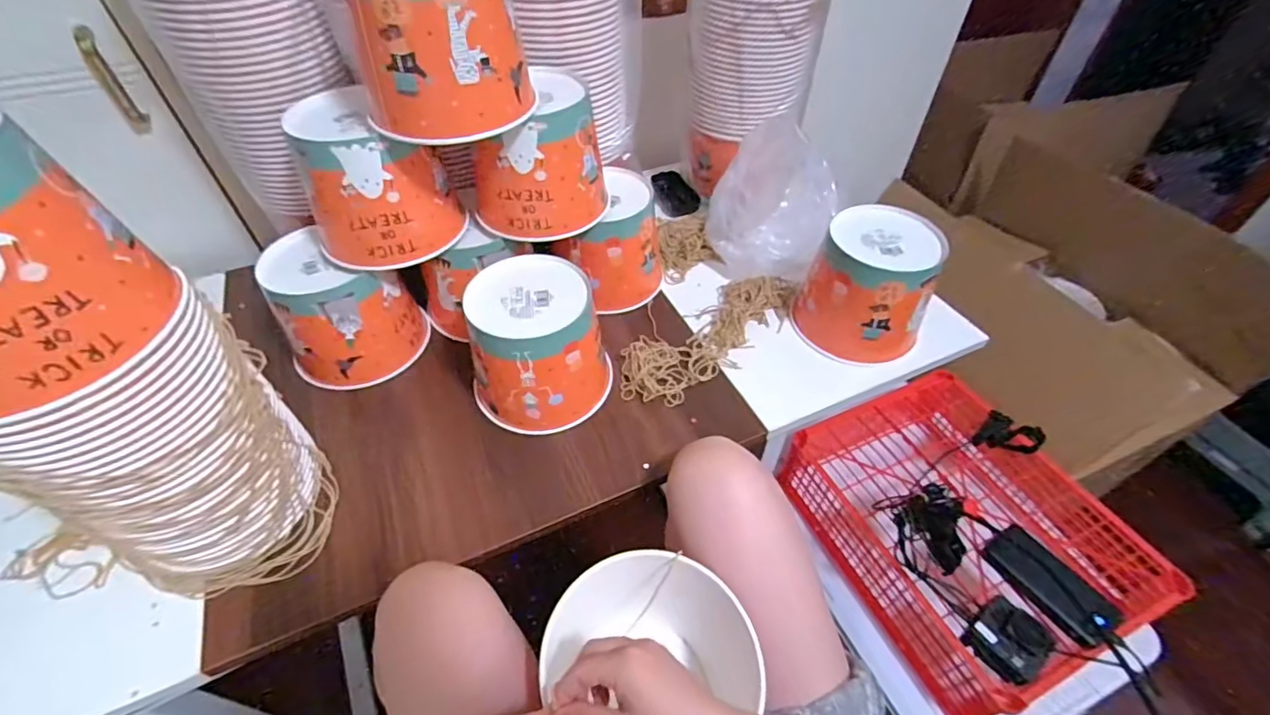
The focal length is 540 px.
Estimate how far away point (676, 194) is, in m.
0.888
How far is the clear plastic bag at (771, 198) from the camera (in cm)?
73.7
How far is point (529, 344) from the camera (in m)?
0.538
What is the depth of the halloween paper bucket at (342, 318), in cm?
64.1
